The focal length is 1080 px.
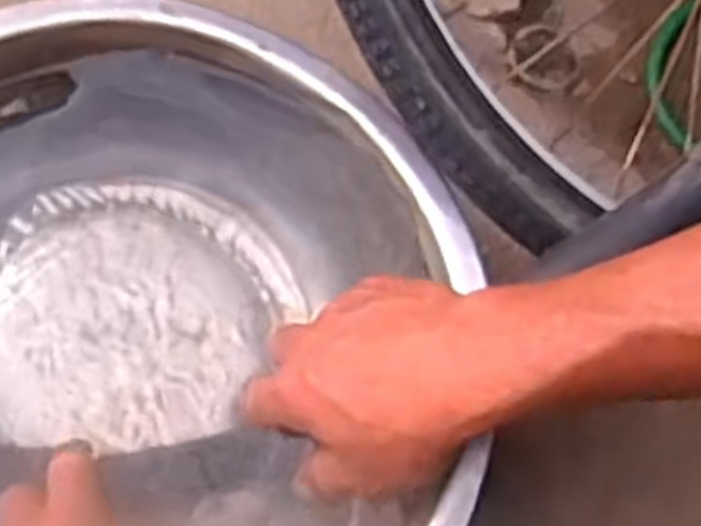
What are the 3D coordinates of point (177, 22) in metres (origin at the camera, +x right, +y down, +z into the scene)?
(-0.092, -0.126, 0.571)

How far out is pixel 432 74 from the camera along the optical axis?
0.524 meters

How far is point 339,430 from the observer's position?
478 mm

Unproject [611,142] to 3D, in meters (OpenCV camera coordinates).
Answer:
(0.155, -0.072, 0.689)

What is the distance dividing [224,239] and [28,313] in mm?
118

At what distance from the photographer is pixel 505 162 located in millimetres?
531

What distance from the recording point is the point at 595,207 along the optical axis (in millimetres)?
535

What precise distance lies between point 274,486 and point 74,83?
0.241m

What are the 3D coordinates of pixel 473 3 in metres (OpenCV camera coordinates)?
(0.074, -0.162, 0.704)

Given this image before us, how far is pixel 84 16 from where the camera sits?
0.567m

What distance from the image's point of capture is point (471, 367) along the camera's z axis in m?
0.441

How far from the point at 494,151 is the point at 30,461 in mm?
277

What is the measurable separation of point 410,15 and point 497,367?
0.185 m

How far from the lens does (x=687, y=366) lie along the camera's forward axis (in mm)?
404

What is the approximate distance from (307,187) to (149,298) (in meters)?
0.107

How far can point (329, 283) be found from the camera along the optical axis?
60.2 cm

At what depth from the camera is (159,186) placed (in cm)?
60.4

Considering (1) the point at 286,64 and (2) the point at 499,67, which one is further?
(2) the point at 499,67

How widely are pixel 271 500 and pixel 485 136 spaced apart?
0.673 feet
